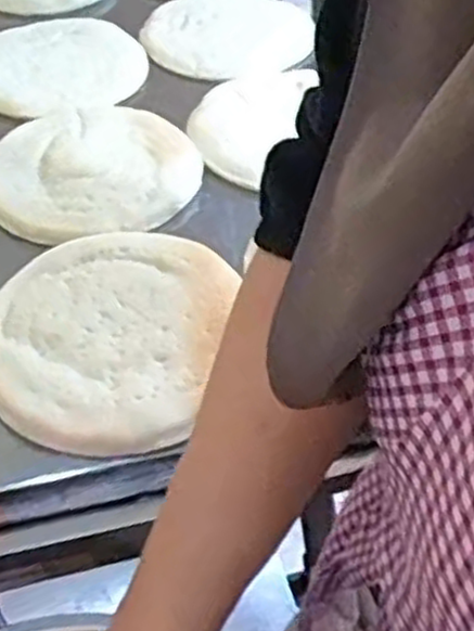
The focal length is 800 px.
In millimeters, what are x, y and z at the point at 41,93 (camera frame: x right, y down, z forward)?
(-206, -233, 811)

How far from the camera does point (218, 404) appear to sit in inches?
13.14

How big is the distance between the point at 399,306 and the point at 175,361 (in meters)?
0.36

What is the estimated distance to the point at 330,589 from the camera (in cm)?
40.2

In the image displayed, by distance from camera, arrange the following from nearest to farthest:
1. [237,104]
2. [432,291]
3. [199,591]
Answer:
[432,291]
[199,591]
[237,104]

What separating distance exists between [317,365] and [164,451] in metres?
0.32

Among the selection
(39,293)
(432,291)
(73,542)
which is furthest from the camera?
(39,293)

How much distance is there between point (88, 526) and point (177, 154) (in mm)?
365

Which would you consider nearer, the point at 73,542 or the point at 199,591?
the point at 199,591

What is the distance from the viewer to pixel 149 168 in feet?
2.41

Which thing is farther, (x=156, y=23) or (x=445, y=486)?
(x=156, y=23)

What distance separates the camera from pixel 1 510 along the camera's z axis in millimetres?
523

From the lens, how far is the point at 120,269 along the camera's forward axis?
2.032ft

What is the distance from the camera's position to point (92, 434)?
52.1cm

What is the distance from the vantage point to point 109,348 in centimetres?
57.1

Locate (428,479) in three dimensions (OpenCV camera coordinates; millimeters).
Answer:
(48, 40, 211)

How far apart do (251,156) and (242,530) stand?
0.47 meters

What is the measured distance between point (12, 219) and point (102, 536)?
28.6cm

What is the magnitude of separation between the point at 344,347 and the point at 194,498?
13.5 cm

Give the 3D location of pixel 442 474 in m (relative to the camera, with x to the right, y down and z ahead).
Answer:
(0.049, 0.037, 0.202)

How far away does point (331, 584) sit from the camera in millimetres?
403

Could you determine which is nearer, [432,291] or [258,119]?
[432,291]

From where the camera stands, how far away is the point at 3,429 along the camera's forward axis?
535mm
